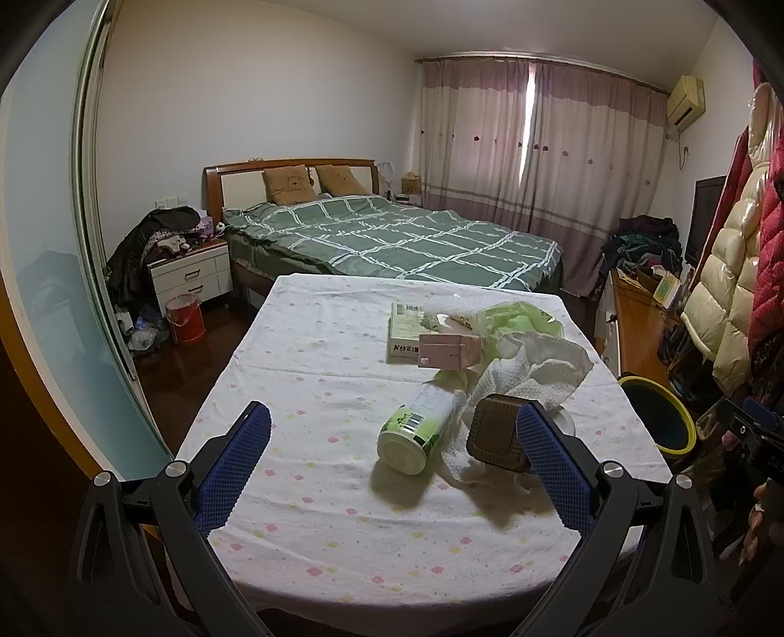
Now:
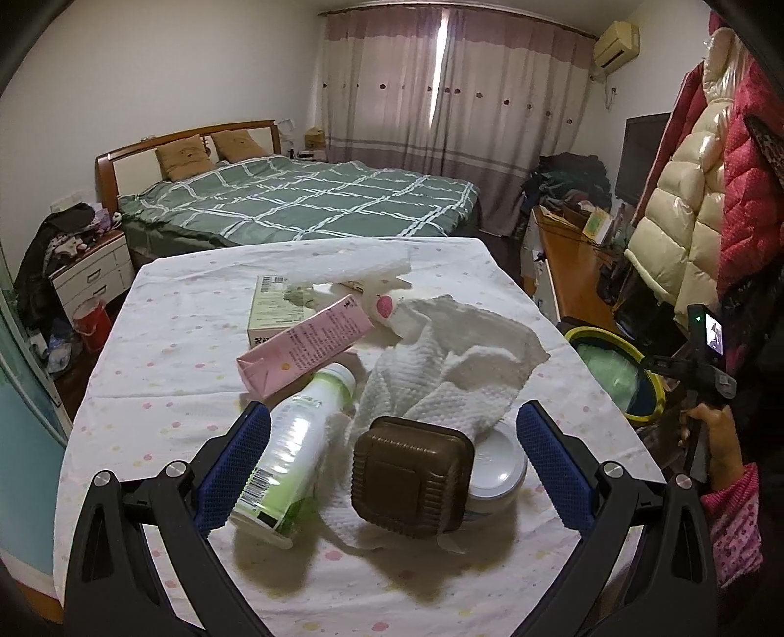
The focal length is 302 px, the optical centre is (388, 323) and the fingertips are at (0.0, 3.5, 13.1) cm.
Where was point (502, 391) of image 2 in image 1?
[565, 387]
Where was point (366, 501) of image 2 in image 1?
[477, 442]
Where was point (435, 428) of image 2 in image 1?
[524, 400]
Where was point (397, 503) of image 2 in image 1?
[497, 442]
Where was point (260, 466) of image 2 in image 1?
[415, 412]
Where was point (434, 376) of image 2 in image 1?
[524, 375]
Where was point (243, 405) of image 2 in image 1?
[384, 388]
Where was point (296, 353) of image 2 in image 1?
[434, 356]
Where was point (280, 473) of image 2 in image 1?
[428, 416]
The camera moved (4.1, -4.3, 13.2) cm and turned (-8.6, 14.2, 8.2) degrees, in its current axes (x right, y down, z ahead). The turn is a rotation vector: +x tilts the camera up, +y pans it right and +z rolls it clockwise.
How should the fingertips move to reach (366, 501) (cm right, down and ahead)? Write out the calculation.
Match in image 1: (477, 442)
Lens distortion: too large to triangulate
Depth by eye ~ 15.5 cm
Right of the camera ~ -1.3 cm
Down from the camera ~ 10.4 cm
Offset = (right, down, depth) - fingertips = (-1.3, 10.4, 15.5) - (0.0, 3.5, 13.1) = (-1.3, 6.9, 2.4) cm
Would the fingertips close on that exact spot? no
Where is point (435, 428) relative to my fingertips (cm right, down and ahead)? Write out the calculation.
Match in image 1: (524, 400)
Lens distortion: small
With the camera's turn undone = (524, 400) rotated by (8.6, -14.2, -8.2) degrees = (445, 336)
Parallax in y = 336 - 428 = -92 px
Pixels from centre = 336 - 323 = 13 px
Depth = (focal length * move down - pixels from centre * move ahead) / parallax = (302 * (-4.3) - 13 * 13.2) / (-92) = (-1298.6 - 171.6) / (-92) = -1470.2 / (-92) = 16.0 cm
Right of the camera ~ 2.6 cm
Down from the camera ~ 5.8 cm
Offset = (right, down, depth) - fingertips = (2.6, 5.8, 16.0) - (0.0, 3.5, 13.1) = (2.6, 2.3, 2.9) cm
Would the fingertips close on that exact spot? no
